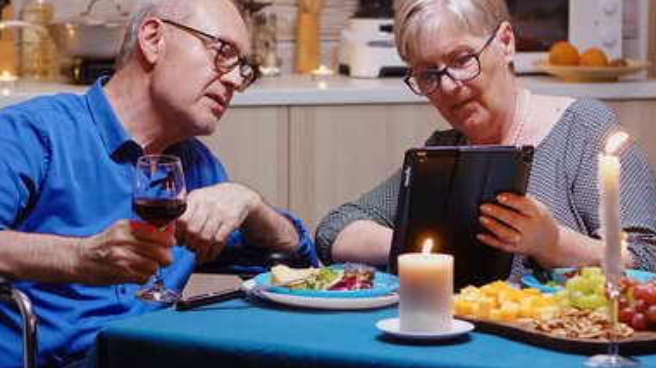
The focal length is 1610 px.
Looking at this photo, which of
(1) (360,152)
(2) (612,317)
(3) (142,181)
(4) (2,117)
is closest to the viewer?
(2) (612,317)

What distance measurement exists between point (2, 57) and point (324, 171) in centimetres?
104

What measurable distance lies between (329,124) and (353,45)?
422mm

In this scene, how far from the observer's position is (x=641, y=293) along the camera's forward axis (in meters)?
2.03

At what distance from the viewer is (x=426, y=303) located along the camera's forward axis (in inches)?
78.5

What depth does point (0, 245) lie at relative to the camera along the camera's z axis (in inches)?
95.5

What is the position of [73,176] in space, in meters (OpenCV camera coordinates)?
(-0.43, -0.01, 2.70)

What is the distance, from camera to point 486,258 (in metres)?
2.46

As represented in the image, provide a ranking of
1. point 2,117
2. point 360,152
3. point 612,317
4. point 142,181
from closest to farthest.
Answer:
point 612,317
point 142,181
point 2,117
point 360,152

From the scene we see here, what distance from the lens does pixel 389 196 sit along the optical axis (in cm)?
297

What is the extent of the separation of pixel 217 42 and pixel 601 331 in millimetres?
1085

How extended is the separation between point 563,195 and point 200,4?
0.72 metres

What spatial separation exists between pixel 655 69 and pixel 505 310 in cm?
323

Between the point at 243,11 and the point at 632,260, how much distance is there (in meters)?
2.33

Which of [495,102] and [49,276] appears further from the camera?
[495,102]

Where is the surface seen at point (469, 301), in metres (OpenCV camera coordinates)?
(0.19, 0.15, 2.12)

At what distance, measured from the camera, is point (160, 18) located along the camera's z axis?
112 inches

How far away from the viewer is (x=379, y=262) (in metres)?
2.78

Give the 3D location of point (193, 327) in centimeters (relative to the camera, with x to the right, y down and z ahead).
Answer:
(-18, 19, 211)

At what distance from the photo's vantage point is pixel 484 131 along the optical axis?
114 inches

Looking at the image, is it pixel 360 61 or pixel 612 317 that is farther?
pixel 360 61

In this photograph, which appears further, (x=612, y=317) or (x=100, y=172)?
(x=100, y=172)

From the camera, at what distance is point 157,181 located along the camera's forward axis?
2.24 m
